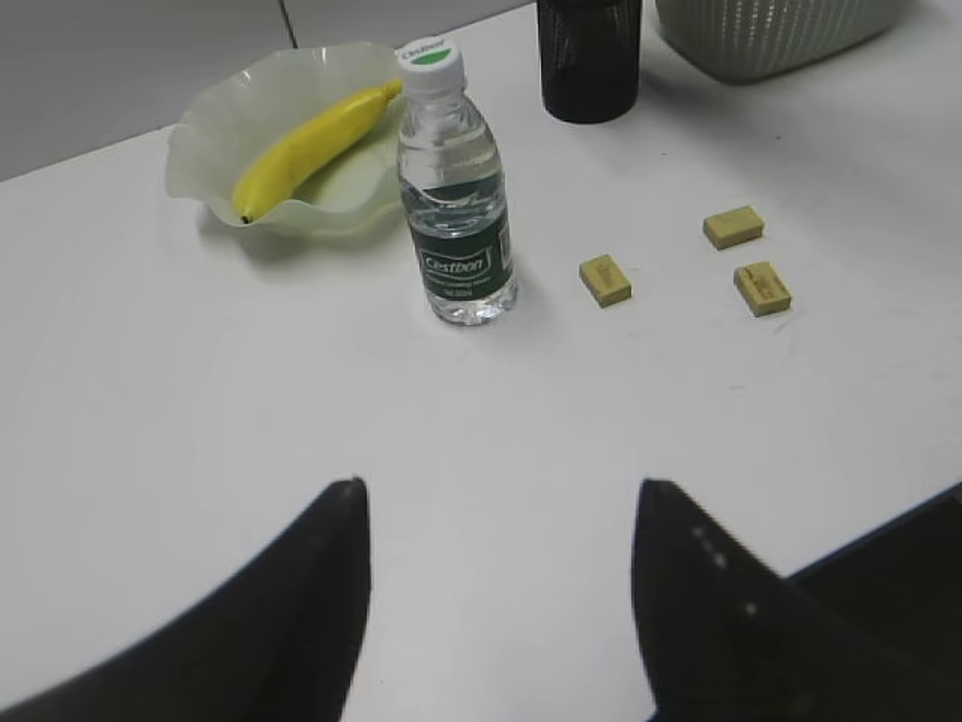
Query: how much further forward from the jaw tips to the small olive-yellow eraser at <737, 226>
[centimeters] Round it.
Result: 37 cm
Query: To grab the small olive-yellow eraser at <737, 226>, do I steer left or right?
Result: Right
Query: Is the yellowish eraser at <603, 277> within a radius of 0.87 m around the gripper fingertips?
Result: Yes
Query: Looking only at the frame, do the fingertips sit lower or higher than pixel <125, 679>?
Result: Higher
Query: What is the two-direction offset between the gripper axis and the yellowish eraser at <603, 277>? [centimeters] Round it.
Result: Right by 7 cm, down by 6 cm
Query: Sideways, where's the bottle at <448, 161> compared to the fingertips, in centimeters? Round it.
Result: Left by 2 cm
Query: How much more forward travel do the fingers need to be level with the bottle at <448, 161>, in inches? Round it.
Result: 11 in
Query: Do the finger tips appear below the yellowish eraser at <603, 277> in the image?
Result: Yes
